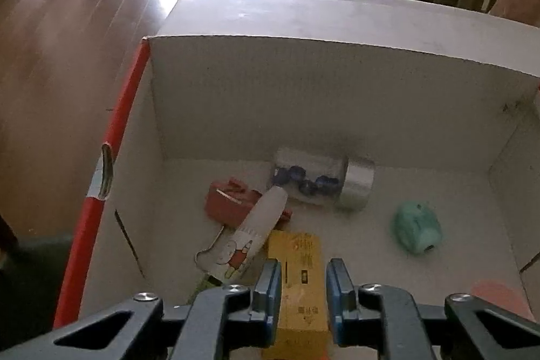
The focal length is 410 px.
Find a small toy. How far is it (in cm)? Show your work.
Position in the image: (416, 228)
Endpoints: (403, 203), (427, 251)
Size in the image = sqrt((427 - 403)^2 + (251 - 203)^2) = 54 px
True size ≈ 3.8 cm
Depth = focal length * true size / size in the image = 410 * 3.8 / 54 = 28.9 cm
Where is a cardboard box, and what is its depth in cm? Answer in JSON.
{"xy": [302, 325], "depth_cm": 18.4}
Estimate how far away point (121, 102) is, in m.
0.18
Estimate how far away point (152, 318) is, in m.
0.09
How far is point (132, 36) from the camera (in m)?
1.71
